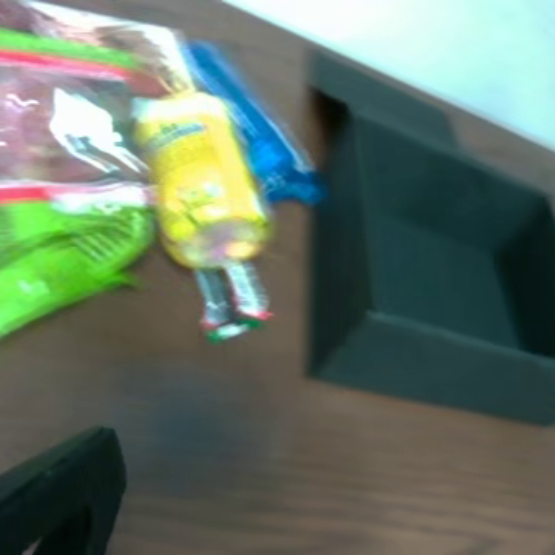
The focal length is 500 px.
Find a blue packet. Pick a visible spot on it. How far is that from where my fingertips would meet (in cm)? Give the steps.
Where the fingertips would meet: pixel (343, 455), depth ≈ 9.5 cm
Blue packet: pixel (281, 167), depth ≈ 35.4 cm
Ahead = object depth - fingertip depth = 35.4 - 9.5 = 25.9 cm
Right of the fingertips ≈ -4.7 cm
Down from the fingertips ≈ -11.2 cm
Distance = sqrt(ahead^2 + right^2 + down^2) = sqrt(25.9^2 + (-4.7)^2 + (-11.2)^2) = 28.6 cm
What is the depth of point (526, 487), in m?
0.339
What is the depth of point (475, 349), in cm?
28.1
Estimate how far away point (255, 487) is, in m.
0.253
